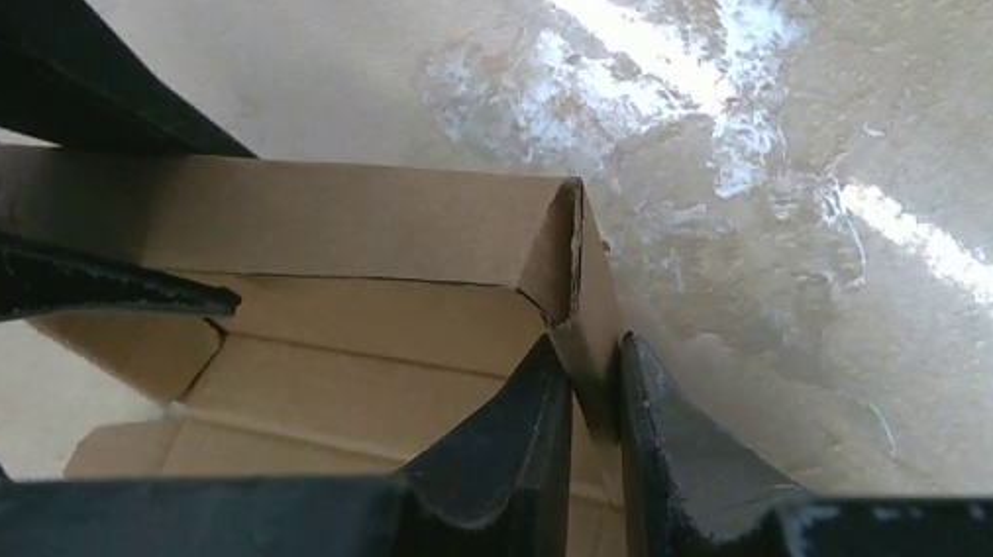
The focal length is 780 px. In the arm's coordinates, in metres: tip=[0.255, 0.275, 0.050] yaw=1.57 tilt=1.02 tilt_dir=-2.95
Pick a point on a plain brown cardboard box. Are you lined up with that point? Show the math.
Plain brown cardboard box: at (387, 375)
Where the gripper would land if lowered straight down: (642, 352)
Gap right in the image ≈ -0.069 m
Gap up in the image ≈ -0.006 m
Image right, in the arm's axes = (cos(yaw), sin(yaw)) = (cos(1.57), sin(1.57)) = (0.001, 1.000)
Image up, in the arm's axes = (-sin(yaw), cos(yaw)) = (-1.000, 0.001)
Move = gap right · image right + gap up · image up = -0.069 · (0.001, 1.000) + (-0.006) · (-1.000, 0.001) = (0.006, -0.069) m
Goal = tip + move = (0.255, 0.275) + (0.006, -0.069) = (0.261, 0.206) m
Length of the move = √(0.006² + (-0.069)²) = 0.069 m
Lined up (within 0.02 m)? 0.069 ≥ 0.02, so no
